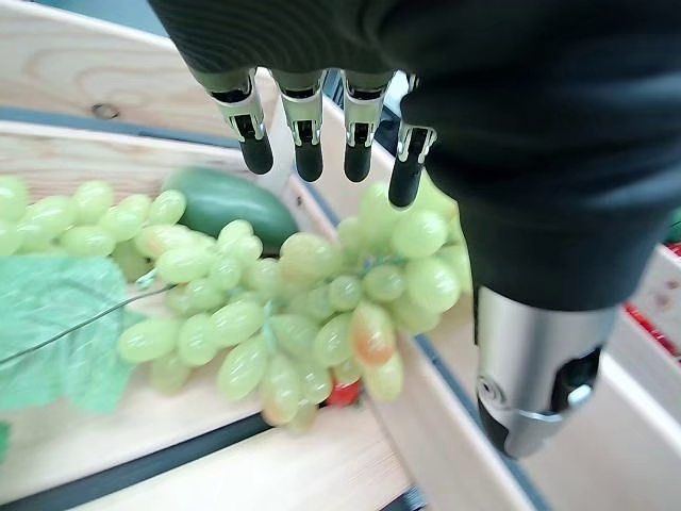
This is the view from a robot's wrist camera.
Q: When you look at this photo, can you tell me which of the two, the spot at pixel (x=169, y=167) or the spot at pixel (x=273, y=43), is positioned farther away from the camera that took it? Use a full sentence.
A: When the spot at pixel (x=169, y=167) and the spot at pixel (x=273, y=43) are compared by camera distance, the farther is the spot at pixel (x=169, y=167).
